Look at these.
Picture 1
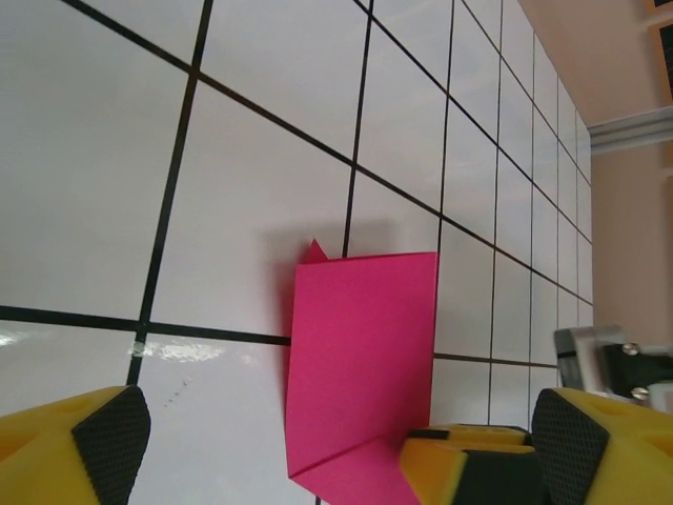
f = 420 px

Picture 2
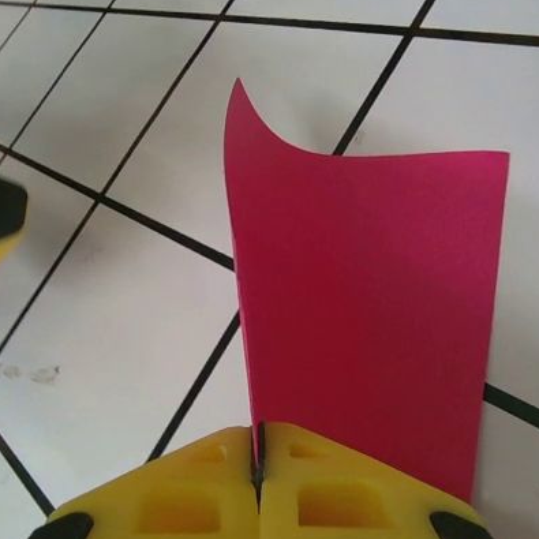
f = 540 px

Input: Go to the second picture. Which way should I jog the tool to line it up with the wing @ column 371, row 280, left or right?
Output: right
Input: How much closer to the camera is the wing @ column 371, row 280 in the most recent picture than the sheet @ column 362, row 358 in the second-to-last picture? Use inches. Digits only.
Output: 2.1
